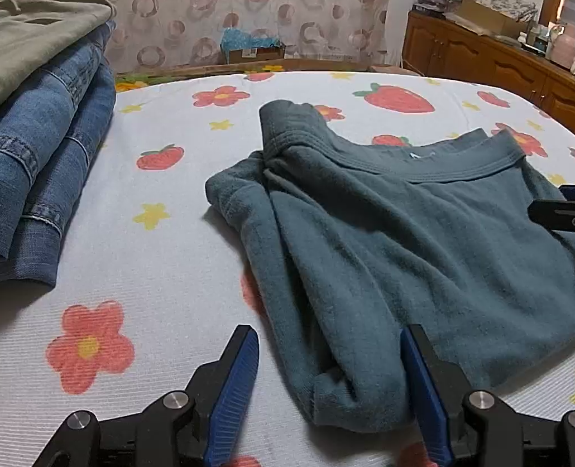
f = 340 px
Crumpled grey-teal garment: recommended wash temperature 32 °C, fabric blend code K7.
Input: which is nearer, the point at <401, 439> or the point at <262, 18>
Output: point at <401, 439>
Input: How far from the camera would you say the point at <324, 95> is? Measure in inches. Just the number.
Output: 12.3
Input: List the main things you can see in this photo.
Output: There is a crumpled grey-teal garment, folded denim and other fabric, a flowered tablecloth, dark gripper parts and brown wooden furniture.
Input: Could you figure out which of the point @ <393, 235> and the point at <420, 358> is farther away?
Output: point @ <393, 235>
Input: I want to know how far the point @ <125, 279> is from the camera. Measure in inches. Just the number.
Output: 5.8
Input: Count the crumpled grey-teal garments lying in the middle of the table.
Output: One garment.
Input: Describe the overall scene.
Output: A crumpled grey-teal garment lies on a white tablecloth printed with red and yellow flowers and strawberries. Folded blue denim and other fabric are stacked at the left, and dark gripper parts reach in from the bottom and right. Brown wooden furniture is visible in the background.
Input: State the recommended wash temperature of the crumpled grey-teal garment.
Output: The recommended wash temperature of the garment is 32 °C.
